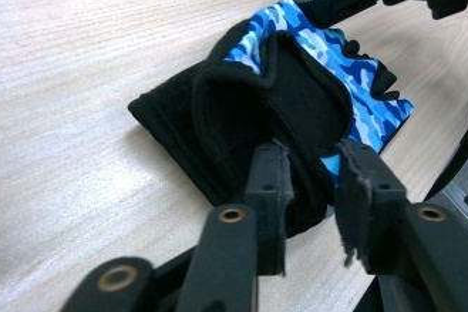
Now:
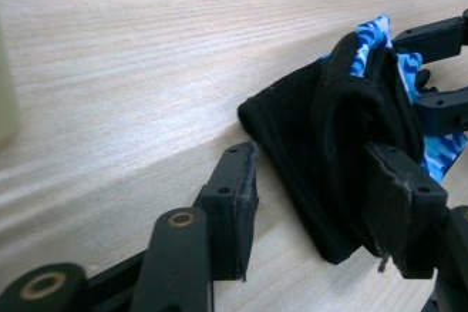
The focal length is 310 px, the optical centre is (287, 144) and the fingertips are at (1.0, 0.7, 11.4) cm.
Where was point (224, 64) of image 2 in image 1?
[125, 68]
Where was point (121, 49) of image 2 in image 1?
[2, 66]
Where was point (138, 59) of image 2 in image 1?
[22, 74]
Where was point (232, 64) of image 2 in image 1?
[135, 67]
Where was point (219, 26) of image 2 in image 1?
[119, 31]
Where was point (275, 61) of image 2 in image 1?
[185, 58]
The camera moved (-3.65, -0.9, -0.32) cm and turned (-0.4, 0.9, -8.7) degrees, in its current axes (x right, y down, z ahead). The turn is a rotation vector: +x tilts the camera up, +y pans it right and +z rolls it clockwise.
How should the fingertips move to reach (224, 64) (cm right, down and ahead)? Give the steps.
Match in image 1: (125, 68)
Lens distortion: small
With the camera's turn undone = (125, 68) rotated by (0.4, -0.9, 8.7) degrees = (132, 41)
Parallax in x = 132 - 224 = -92 px
Pixels from centre = 132 - 287 = -155 px
Depth = (focal length · move right - pixels from centre · move ahead) / parallax = (310 · (-3.65) - (-155) · (-0.32)) / (-92) = (-1131.5 - 49.6) / (-92) = -1181.1 / (-92) = 12.8 cm
Right of the camera = (x - centre x) · depth / focal length = (224 - 287) · 12.8 / 310 = -2.6 cm
Down from the camera = (y - centre y) · depth / focal length = (64 - 144) · 12.8 / 310 = -3.3 cm
From the fingertips = (right, down, depth) - fingertips = (-2.6, -3.3, 12.8) - (1.0, 0.7, 11.4) = (-3.6, -4.0, 1.4) cm
Between the fingers? no
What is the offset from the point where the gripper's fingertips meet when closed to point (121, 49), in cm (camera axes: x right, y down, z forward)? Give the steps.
Match in image 1: (2, 66)
Lens distortion: small
With the camera's turn undone = (2, 66) rotated by (0.4, -0.9, 8.7) degrees = (8, 19)
Parallax in x = 8 - 121 = -113 px
Pixels from centre = 8 - 287 = -279 px
Depth = (focal length · move right - pixels from centre · move ahead) / parallax = (310 · (-3.65) - (-279) · (-0.32)) / (-113) = (-1131.5 - 89.28) / (-113) = -1220.78 / (-113) = 10.8 cm
Right of the camera = (x - centre x) · depth / focal length = (121 - 287) · 10.8 / 310 = -5.8 cm
Down from the camera = (y - centre y) · depth / focal length = (49 - 144) · 10.8 / 310 = -3.3 cm
From the fingertips = (right, down, depth) - fingertips = (-5.8, -3.3, 10.8) - (1.0, 0.7, 11.4) = (-6.8, -4.0, -0.6) cm
Between the fingers? no
